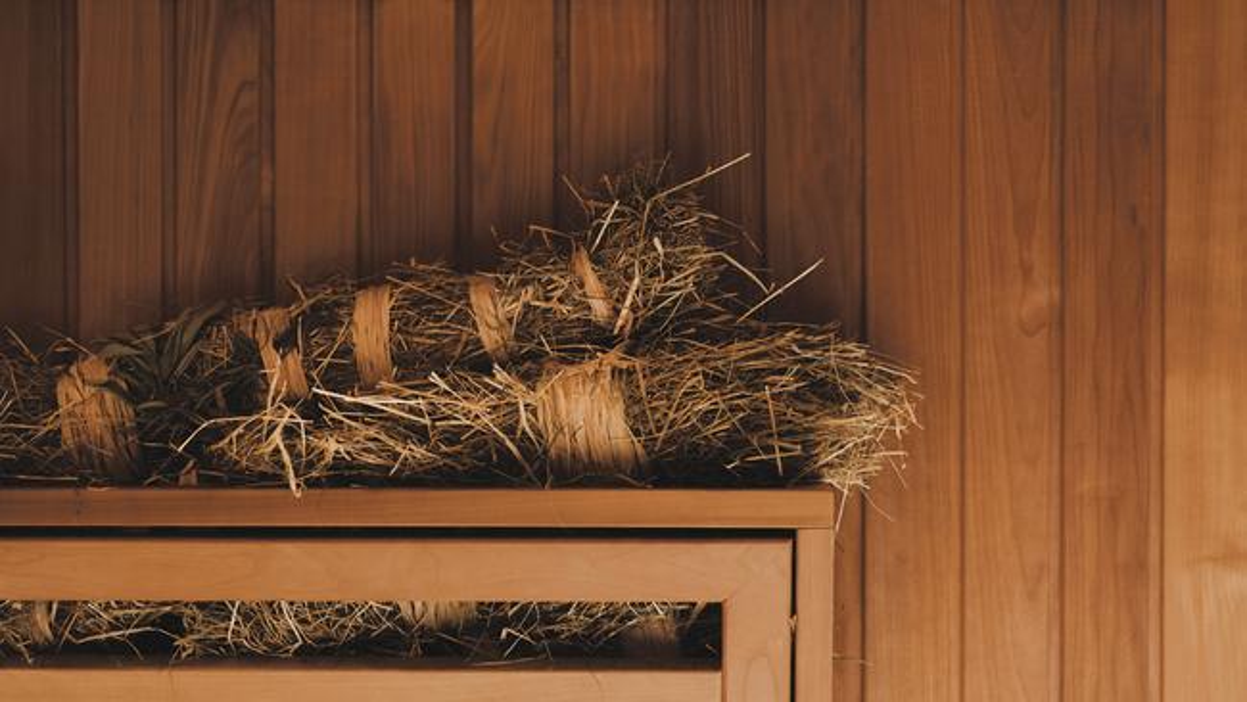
Question: Decide: the twine wrap at 96,421 or the bundle of straw at 609,422, larger in actual size. Use a full sentence.
Answer: Between the bundle of straw at 609,422 and the twine wrap at 96,421, the bigger item is the bundle of straw.

Question: From the camera, how far is the bundle of straw at 609,422, in meters? Use a full sentence.
Answer: The bundle of straw at 609,422 has a depth from the camera of 1.52 metres.

Question: Please work out how wide the twine wrap at 96,421 is. Report lengths in meters. Use a full sentence.
Answer: The real-world width of the twine wrap at 96,421 is close to 0.07 metres.

Question: Could you tell me how far apart the twine wrap at 96,421 and the bundle of straw at 609,422 really are, in meters? Use a full sentence.
Answer: In the real scene, the twine wrap at 96,421 and the bundle of straw at 609,422 are separated by 0.46 metres, point to point.

